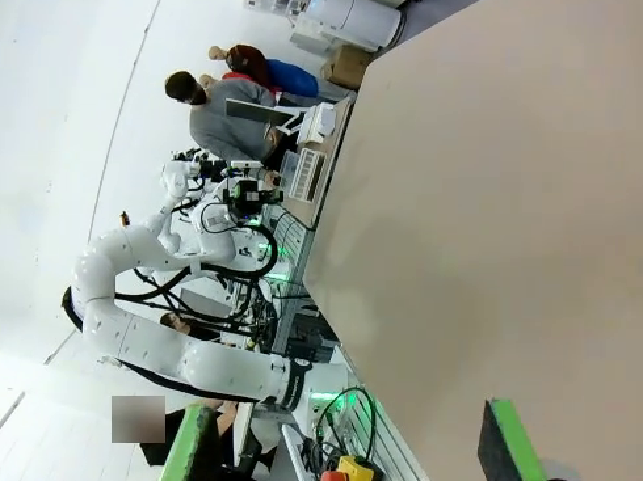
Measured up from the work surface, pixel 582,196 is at 0 millimetres.
